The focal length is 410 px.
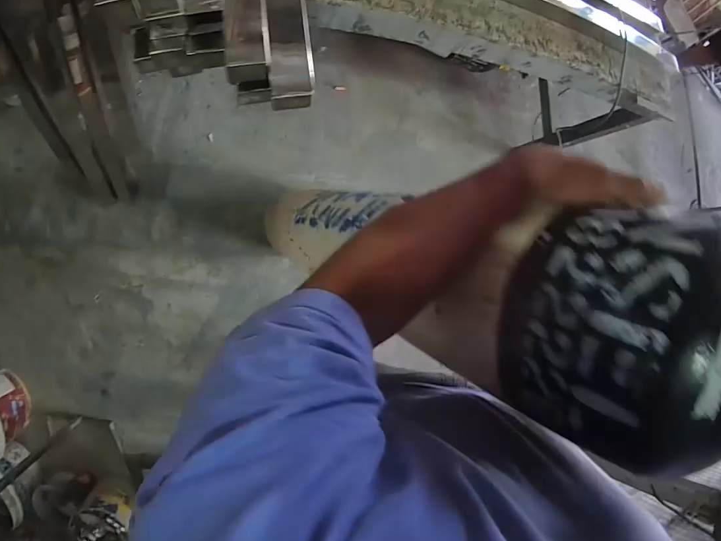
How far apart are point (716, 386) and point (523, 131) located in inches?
59.61

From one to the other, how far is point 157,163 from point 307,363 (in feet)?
3.858

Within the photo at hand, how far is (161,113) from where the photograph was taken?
1.142 metres

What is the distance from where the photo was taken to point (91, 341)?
3.675ft

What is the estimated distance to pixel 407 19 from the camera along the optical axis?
0.617 m

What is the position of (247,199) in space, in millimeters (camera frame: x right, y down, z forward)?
(-369, -225, 1268)

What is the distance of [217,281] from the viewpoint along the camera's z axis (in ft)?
4.077

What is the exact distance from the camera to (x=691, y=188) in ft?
6.124

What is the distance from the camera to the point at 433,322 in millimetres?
394

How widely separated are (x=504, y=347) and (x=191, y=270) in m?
1.133

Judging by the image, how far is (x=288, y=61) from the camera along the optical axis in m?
0.409

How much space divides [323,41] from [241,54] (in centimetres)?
104.5

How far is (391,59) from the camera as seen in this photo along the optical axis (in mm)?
1368

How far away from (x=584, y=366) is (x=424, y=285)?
0.135 metres

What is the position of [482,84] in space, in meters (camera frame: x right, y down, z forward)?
(0.495, -0.751, 1.476)

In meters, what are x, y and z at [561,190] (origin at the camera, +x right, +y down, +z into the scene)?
(0.166, -0.064, 0.302)

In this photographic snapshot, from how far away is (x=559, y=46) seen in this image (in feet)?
2.204

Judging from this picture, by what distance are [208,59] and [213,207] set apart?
83.1 centimetres
